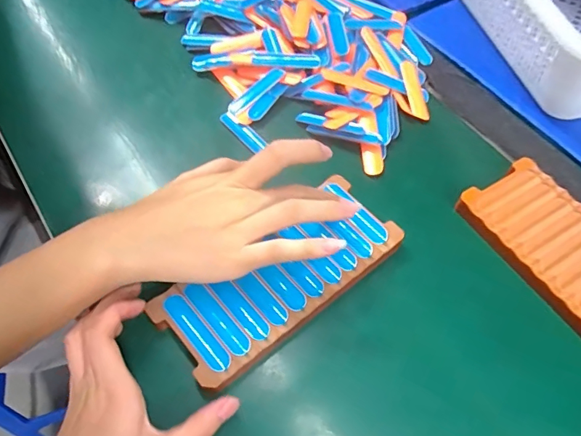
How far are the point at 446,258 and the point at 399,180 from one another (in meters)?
0.078

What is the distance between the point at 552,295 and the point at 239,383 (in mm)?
220

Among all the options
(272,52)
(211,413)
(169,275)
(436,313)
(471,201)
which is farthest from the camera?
(272,52)

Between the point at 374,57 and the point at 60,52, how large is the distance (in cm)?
28.4

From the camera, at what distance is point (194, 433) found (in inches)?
9.27

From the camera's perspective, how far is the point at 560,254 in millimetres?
320

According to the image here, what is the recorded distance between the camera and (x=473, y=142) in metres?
0.398

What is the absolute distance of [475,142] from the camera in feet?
1.307

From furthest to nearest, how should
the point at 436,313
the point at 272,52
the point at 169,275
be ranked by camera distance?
1. the point at 272,52
2. the point at 436,313
3. the point at 169,275

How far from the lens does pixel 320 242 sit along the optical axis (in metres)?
0.266

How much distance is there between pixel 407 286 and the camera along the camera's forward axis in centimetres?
31.4

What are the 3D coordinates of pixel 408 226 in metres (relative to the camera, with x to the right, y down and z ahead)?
(0.090, 0.008, 0.342)

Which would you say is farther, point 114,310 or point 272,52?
point 272,52

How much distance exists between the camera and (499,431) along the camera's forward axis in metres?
0.262

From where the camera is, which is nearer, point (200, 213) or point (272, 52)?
point (200, 213)

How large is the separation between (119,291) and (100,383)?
0.216ft

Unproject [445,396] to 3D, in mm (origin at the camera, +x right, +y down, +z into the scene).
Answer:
(101, 117, 279)

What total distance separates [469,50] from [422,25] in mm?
56

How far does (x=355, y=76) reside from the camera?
1.382 feet

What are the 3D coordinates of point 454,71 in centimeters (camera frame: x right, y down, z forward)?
(15.5, -13.5, 44.6)

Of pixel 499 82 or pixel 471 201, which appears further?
pixel 499 82

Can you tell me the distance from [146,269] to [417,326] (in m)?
0.183

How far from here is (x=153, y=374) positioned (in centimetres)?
27.6
